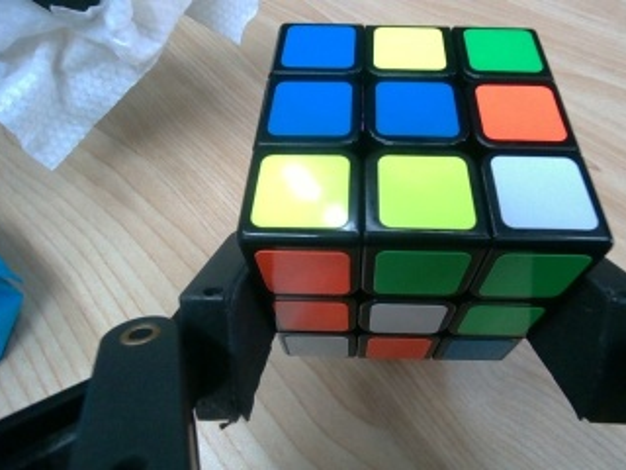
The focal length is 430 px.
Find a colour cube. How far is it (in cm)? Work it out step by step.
Location: (423, 230)
Edges: (248, 189), (596, 195)
Apparent size = √((596 − 248)² + (195 − 189)²) = 348 px
True size ≈ 4.9 cm
Distance = focal length × true size / apparent size = 430 × 4.9 / 348 = 6.1 cm
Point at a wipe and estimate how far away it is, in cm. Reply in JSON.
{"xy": [57, 59], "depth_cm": 16.0}
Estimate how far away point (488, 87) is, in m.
0.071
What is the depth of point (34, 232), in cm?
17.8
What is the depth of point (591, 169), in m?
0.196
